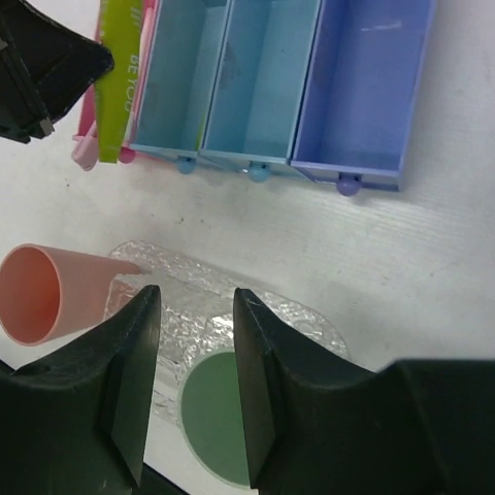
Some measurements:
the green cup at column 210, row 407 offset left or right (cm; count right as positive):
0.8
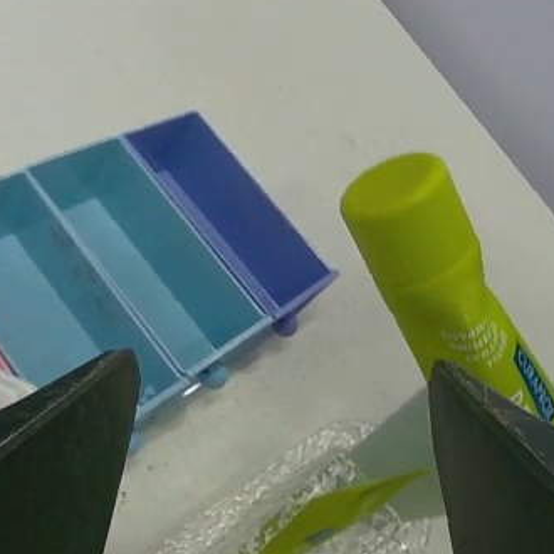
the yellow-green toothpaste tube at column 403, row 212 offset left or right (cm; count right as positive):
2.8
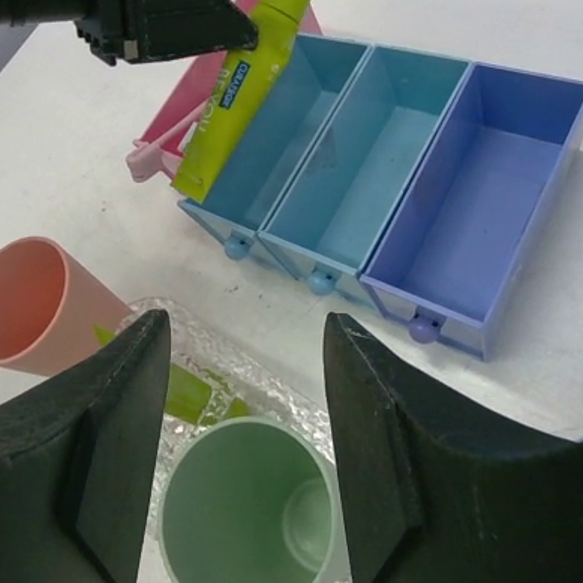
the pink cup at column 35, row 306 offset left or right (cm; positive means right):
-16.0
